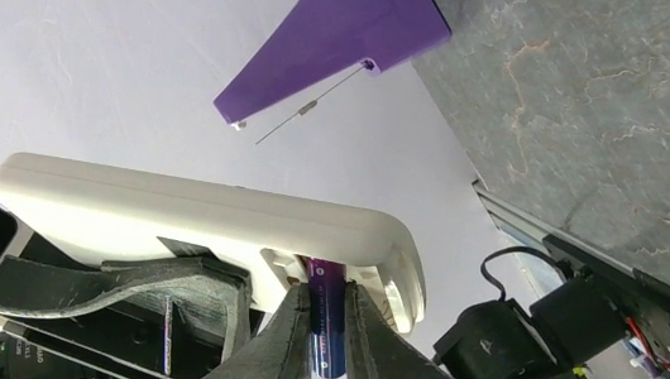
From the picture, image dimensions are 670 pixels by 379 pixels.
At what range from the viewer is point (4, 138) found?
68.4cm

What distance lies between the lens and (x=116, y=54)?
0.68m

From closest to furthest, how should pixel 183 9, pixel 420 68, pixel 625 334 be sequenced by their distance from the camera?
pixel 625 334, pixel 420 68, pixel 183 9

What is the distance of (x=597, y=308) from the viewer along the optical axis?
426 millimetres

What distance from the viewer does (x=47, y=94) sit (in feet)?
2.23

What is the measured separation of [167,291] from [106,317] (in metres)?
0.05

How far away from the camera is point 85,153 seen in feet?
2.28

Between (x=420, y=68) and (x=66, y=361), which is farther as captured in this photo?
(x=420, y=68)

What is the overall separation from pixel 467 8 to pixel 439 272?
1.458ft

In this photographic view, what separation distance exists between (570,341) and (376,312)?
0.37m

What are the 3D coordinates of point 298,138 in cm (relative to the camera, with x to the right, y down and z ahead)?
(-4.6, -6.5, 71.2)

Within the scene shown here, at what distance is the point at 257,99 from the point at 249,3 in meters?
0.26

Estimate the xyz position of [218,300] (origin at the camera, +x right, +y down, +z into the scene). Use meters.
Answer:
(-0.034, 0.033, 0.158)

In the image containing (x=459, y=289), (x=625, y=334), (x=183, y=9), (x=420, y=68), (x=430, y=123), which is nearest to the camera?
(x=625, y=334)

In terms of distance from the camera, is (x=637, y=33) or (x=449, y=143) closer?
(x=637, y=33)

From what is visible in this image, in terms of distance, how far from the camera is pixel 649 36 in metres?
0.23

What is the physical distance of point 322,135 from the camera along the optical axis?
0.71m

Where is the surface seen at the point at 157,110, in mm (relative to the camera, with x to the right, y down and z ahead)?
(-222, -98, 693)

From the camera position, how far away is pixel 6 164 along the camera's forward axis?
16.5 centimetres

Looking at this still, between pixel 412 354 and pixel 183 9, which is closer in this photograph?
pixel 412 354

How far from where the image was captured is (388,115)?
0.71 m

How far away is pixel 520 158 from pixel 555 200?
0.163ft

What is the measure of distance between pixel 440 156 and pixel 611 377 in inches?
13.67
